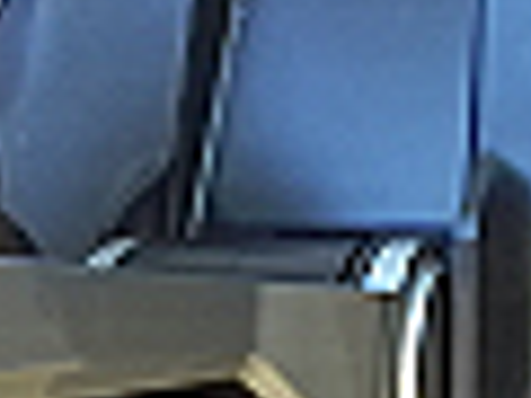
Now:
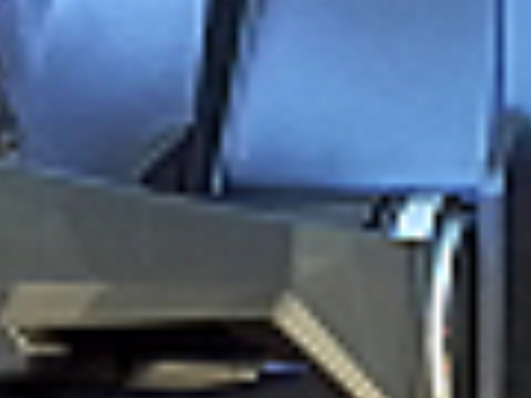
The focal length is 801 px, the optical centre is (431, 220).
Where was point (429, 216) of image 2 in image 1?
[402, 264]
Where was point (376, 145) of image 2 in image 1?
[354, 183]
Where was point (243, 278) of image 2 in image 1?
[206, 345]
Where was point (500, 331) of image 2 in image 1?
[473, 377]
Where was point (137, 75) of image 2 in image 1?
[117, 110]
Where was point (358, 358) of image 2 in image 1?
out of view
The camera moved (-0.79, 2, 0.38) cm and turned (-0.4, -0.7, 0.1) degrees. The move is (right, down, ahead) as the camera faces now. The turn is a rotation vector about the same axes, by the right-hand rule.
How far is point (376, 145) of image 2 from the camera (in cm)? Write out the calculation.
Match in image 1: (354, 183)
Lens distortion: small
With the camera's turn undone = (354, 183) rotated by (0.4, 0.7, -0.1) degrees = (364, 178)
Shift in y = 178 − 145 = 33 px
Pixels from centre = 178 − 220 = -42 px
Depth = (focal length × move down − pixels from centre × move ahead) / shift = (801 × 2 − (-42) × 0.38) / 33 = (1602 − (-15.96)) / 33 = 1617.96 / 33 = 49.0 cm
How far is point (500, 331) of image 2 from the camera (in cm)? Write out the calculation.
Match in image 1: (473, 377)
Lens distortion: small
With the camera's turn undone = (473, 377) rotated by (0.4, 0.7, -0.1) degrees = (483, 371)
Shift in y = 371 − 331 = 40 px
Pixels from centre = 371 − 220 = 151 px
Depth = (focal length × move down − pixels from centre × move ahead) / shift = (801 × 2 − 151 × 0.38) / 40 = (1602 − 57.38) / 40 = 1544.62 / 40 = 38.6 cm
